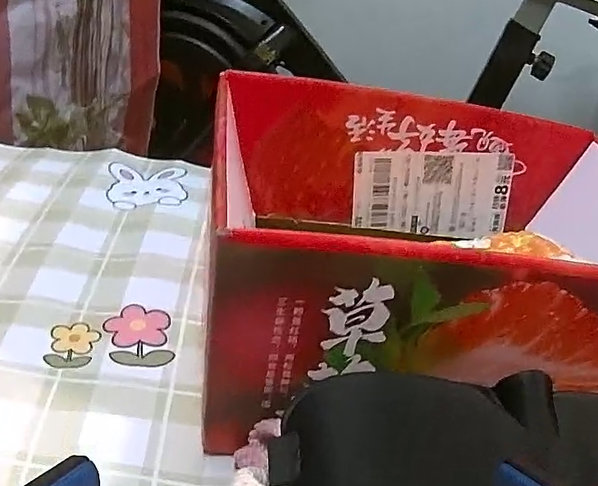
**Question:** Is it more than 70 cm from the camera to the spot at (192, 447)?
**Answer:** no

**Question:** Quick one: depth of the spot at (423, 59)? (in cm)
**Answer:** Somewhere near 134.2 cm.

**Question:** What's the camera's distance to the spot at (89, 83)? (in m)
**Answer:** It's 0.890 m away.

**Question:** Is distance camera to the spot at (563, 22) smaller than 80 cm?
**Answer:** no

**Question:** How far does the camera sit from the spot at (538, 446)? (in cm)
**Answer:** Roughly 23.6 cm.

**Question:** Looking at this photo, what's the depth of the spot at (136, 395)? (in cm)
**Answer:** 31.5 cm.

